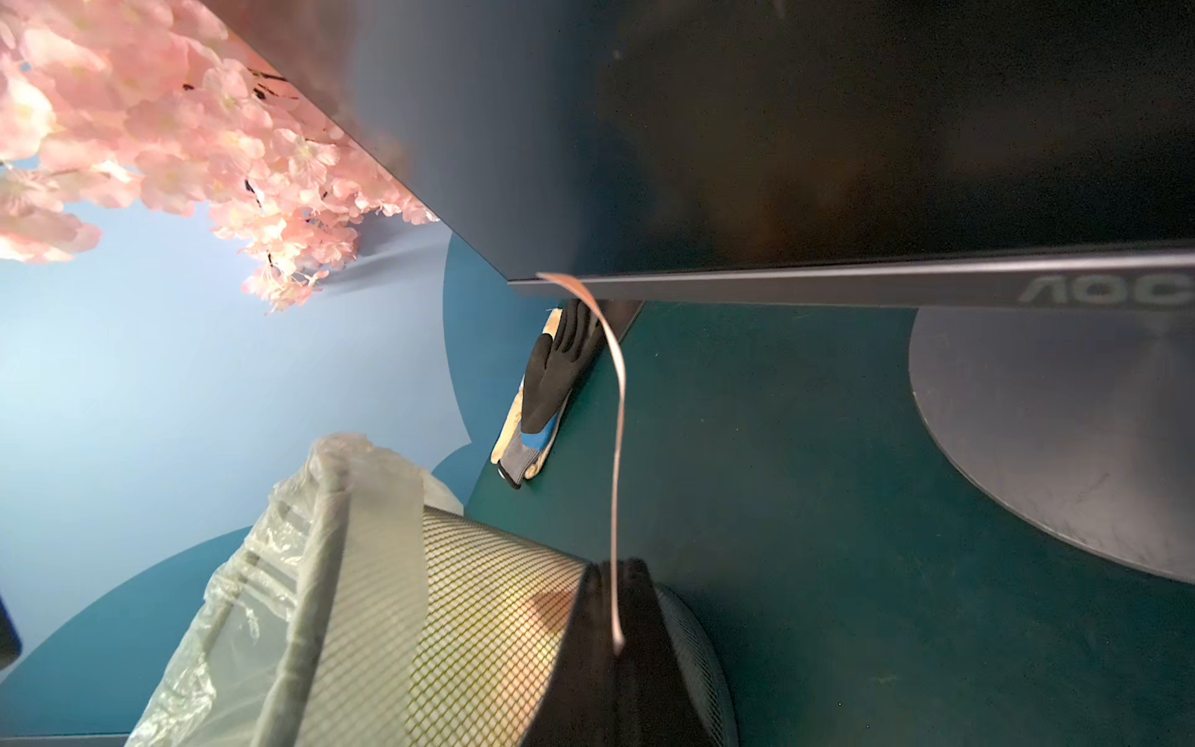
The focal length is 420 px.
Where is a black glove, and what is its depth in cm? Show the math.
Location: (562, 356)
Edge pixels: (522, 413), (589, 312)
Size in pixels = sqrt((589 - 522)^2 + (413 - 312)^2) = 121 px
True size: about 16.6 cm
Depth = focal length * true size / size in pixels = 420 * 16.6 / 121 = 57.6 cm
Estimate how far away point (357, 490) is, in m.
0.178
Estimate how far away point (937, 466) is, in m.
0.250
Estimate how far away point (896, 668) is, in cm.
22.8
